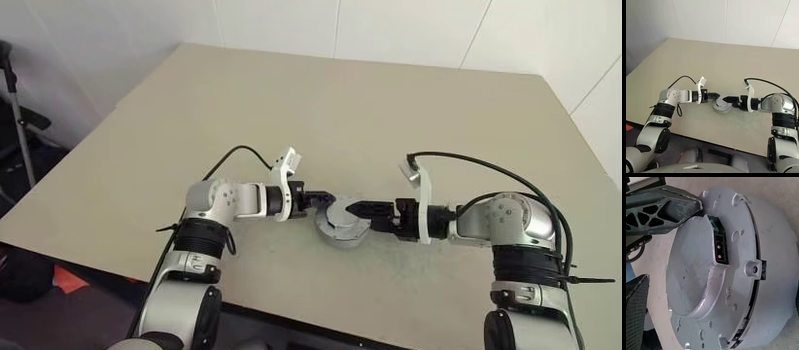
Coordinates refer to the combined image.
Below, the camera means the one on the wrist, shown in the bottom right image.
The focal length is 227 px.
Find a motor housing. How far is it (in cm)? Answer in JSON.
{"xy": [771, 277], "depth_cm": 8.5}
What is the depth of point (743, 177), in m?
0.147
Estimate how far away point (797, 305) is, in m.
0.093
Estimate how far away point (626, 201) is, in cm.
13.5
